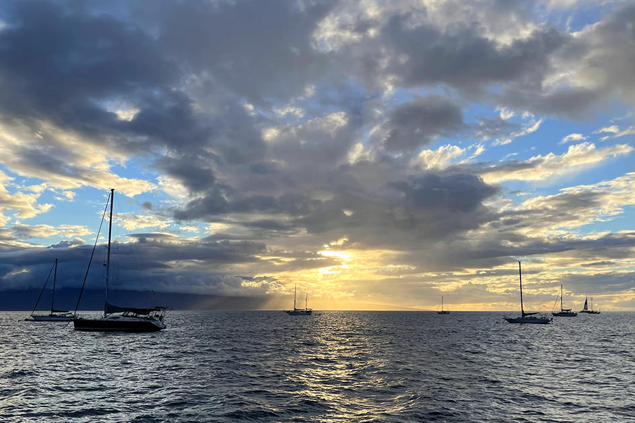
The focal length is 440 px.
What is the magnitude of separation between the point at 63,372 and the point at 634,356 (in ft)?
246

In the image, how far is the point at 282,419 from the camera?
88.7ft

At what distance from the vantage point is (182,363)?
5243 cm

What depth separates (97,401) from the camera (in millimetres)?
30609

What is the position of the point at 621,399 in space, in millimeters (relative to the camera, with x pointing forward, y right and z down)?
(34713, 22632, 14101)

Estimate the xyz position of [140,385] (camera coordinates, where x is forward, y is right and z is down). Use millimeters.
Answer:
(37582, -15189, 14911)

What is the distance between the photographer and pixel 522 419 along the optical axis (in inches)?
1095

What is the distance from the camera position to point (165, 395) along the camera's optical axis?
33.3 metres

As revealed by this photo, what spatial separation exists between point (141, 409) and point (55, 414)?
5.02 meters

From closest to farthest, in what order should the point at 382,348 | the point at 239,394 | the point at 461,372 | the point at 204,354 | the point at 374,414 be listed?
the point at 374,414 < the point at 239,394 < the point at 461,372 < the point at 204,354 < the point at 382,348

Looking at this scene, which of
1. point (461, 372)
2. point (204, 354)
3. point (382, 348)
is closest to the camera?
point (461, 372)

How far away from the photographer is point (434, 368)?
5022 cm

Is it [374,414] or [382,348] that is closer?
[374,414]

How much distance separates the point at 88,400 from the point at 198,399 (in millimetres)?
7683

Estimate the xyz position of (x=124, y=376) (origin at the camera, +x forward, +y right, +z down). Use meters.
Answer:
(41.79, -18.46, 15.85)

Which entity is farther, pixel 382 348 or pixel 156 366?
pixel 382 348

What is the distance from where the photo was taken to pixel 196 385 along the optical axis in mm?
37728

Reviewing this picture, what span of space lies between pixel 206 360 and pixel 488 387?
1327 inches

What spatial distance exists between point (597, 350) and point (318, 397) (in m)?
63.0

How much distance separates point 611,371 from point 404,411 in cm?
3317

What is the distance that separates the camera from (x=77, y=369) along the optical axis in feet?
150

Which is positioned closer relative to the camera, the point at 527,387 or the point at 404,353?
the point at 527,387

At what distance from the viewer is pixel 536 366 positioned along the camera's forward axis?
54.0m
